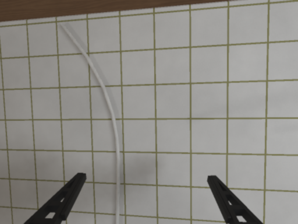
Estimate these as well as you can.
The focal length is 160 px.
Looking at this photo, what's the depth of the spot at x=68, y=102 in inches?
Close to 7.2 inches.
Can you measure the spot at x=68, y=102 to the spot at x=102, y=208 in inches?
Approximately 5.0 inches.
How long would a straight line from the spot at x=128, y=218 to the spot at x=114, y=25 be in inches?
My estimate is 8.3 inches.
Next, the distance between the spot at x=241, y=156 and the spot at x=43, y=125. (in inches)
I get 8.5 inches.
